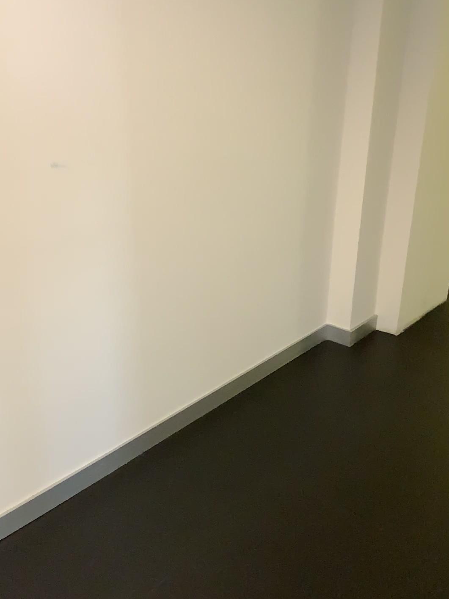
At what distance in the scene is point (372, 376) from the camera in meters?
2.96

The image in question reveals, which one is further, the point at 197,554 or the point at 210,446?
the point at 210,446

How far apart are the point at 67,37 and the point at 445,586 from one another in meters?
1.80

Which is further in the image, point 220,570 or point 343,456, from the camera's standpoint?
point 343,456

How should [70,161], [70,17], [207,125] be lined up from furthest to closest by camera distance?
[207,125], [70,161], [70,17]

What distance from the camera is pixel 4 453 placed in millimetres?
1951

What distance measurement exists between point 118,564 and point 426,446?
121 cm

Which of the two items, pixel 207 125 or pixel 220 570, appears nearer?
pixel 220 570

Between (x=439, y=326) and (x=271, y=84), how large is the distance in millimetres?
1669

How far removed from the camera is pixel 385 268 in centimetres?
322

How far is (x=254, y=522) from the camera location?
6.87 feet

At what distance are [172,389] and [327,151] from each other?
3.96 ft

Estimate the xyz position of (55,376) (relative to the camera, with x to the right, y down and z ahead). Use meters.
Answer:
(-0.51, 0.23, 2.03)

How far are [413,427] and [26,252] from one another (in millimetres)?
1599

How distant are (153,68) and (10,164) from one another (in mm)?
555

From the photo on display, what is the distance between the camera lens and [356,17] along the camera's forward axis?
8.85 feet

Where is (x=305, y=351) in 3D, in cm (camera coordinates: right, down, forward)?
(38, 24, 315)

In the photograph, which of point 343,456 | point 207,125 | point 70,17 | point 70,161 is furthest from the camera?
point 343,456

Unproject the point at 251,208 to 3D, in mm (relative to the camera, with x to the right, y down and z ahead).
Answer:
(103, -344, 2577)

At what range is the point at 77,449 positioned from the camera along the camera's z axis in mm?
2180

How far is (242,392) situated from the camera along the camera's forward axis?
110 inches

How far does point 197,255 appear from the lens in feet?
7.90

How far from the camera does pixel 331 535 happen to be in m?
2.05
